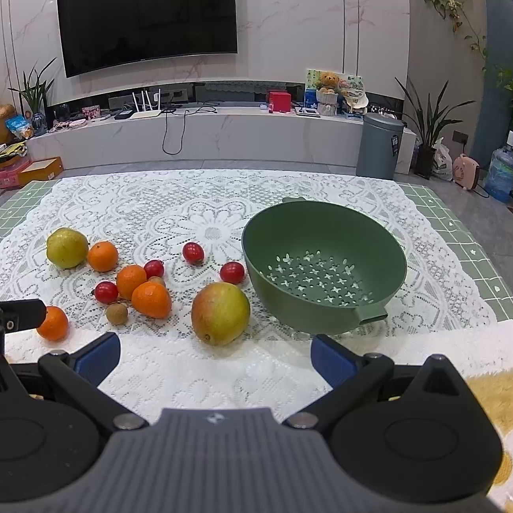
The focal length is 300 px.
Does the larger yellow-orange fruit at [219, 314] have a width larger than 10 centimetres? No
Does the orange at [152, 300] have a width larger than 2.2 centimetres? Yes
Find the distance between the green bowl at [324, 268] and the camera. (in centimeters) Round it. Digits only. 41
